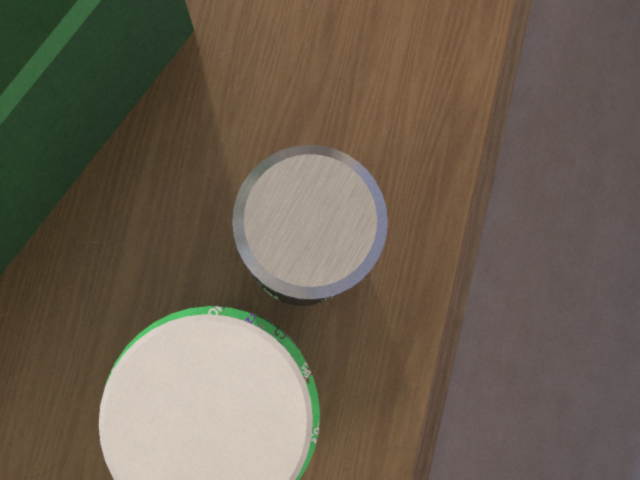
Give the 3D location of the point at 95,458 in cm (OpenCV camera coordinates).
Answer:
(-10.5, 10.2, 42.8)

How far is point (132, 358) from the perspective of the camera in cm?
30.0

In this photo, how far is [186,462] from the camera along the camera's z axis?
298 mm

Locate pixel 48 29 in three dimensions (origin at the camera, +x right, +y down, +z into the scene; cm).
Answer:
(-13.2, -10.2, 44.3)

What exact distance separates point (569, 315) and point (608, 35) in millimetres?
308

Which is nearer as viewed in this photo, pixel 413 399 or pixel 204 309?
pixel 204 309

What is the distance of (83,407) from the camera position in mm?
430

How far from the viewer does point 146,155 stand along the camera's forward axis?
0.442 meters

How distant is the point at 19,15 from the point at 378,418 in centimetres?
26.0

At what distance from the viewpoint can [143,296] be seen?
43.6 centimetres

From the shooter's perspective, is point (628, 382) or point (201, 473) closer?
point (201, 473)

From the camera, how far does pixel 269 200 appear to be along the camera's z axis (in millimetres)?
307

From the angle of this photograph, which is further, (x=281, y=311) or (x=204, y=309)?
(x=281, y=311)

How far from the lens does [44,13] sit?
443 mm

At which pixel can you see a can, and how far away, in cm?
(309, 224), 30.7 cm

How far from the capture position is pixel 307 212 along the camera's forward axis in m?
0.308

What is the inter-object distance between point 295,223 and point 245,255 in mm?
20

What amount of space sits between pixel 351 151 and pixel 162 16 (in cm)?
11.2
